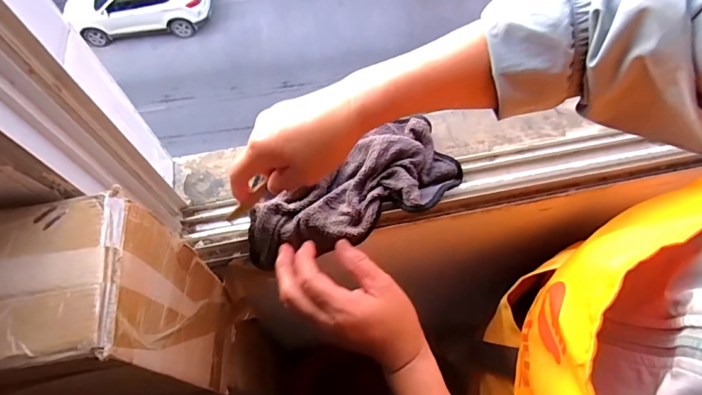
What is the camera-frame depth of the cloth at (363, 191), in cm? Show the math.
Opposite edges: (251, 263), (456, 160)
Real size across the line of sight ≈ 24.8 cm
Apparent size = √((456 - 251)² + (263 - 160)²) = 229 px
Focal length ≈ 410 px
Distance = focal length × real size / apparent size = 410 × 24.8 / 229 = 44.4 cm
